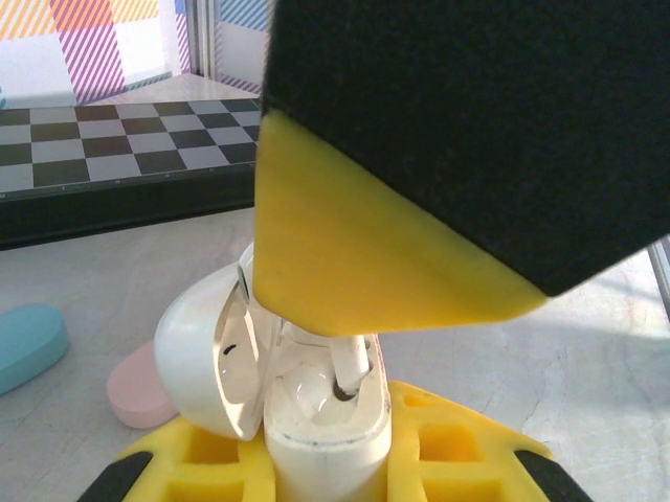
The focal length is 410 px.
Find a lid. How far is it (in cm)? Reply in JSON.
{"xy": [215, 335], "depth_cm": 5.8}
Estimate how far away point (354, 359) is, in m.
0.070
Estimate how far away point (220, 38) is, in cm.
72.0
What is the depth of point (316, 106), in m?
0.035
